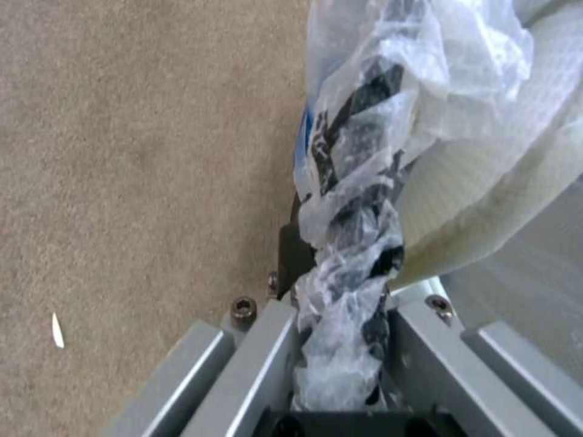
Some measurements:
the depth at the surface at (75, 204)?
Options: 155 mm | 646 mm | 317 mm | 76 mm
317 mm
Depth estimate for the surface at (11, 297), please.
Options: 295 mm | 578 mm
295 mm
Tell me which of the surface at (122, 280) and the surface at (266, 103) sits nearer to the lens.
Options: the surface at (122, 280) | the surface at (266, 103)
the surface at (122, 280)
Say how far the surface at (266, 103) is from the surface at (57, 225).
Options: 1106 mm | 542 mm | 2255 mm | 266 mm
266 mm
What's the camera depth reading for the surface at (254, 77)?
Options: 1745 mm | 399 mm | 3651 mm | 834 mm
399 mm
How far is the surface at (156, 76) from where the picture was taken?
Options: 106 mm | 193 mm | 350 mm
350 mm
